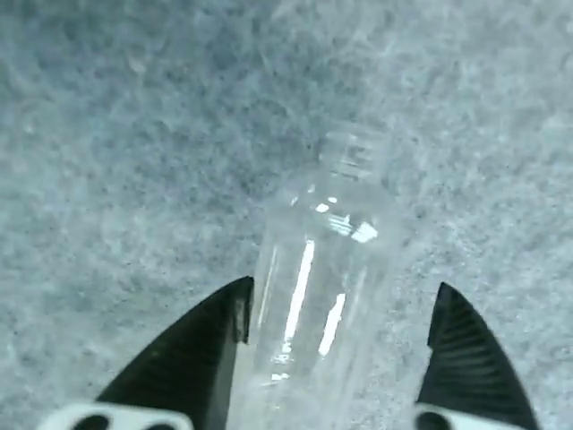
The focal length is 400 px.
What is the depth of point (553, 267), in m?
0.158
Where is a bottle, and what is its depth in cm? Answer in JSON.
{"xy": [331, 239], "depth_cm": 14.3}
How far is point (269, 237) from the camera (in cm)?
14.5
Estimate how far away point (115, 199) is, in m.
0.137
